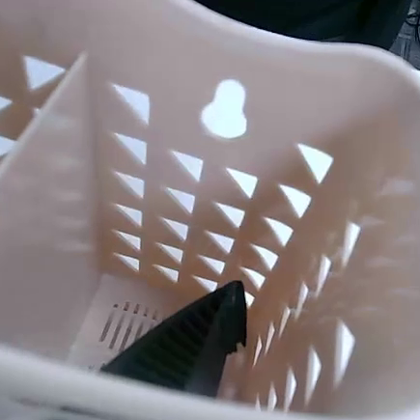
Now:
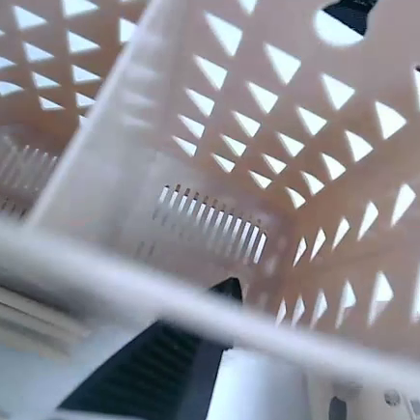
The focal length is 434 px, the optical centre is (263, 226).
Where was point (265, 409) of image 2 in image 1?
out of view
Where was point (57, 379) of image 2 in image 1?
out of view
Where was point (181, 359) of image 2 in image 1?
on the gripper
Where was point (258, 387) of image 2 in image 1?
out of view
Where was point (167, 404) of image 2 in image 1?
on the gripper
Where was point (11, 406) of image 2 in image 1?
out of view
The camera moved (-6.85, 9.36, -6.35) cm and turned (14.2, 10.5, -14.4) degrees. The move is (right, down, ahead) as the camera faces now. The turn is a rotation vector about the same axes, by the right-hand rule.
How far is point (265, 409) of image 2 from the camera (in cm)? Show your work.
Match in image 1: out of view, so can't triangulate
Depth ≈ 19.7 cm
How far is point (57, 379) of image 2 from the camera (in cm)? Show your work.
Match in image 1: out of view, so can't triangulate
Depth ≈ 17.4 cm
